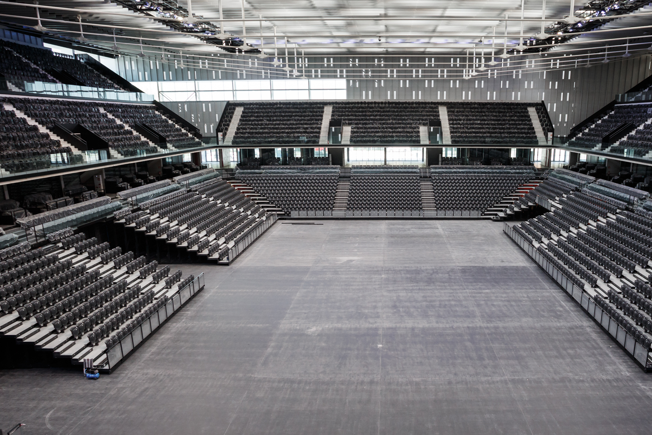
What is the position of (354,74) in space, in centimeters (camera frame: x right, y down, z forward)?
(268, -1240, 4398)

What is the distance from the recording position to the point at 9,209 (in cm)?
2284

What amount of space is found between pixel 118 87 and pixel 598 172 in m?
37.4

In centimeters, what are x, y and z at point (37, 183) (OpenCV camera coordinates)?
(-1464, -166, 2780)

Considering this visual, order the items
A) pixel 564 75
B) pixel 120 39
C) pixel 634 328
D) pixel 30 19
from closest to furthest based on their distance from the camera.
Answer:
pixel 634 328 → pixel 30 19 → pixel 120 39 → pixel 564 75

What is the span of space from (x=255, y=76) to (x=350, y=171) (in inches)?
498

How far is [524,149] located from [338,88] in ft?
57.1

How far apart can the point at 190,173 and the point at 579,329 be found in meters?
29.3

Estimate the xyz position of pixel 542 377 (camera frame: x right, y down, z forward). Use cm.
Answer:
(608, 449, 1284)

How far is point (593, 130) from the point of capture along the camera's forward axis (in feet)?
121

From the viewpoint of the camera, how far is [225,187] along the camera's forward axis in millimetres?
36756

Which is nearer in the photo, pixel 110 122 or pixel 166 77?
pixel 110 122

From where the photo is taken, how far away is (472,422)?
36.5ft

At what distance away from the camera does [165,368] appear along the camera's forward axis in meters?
14.9

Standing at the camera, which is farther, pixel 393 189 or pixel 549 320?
pixel 393 189

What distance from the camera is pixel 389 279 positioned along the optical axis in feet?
71.0

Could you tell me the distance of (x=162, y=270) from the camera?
70.7 ft

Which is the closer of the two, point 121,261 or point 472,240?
point 121,261

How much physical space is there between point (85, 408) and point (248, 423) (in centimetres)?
441

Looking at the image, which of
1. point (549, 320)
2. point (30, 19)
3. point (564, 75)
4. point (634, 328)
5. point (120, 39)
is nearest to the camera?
point (634, 328)

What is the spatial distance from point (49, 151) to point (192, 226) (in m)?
7.14

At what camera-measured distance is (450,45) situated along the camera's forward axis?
20784 millimetres

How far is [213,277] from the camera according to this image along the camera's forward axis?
23.5m
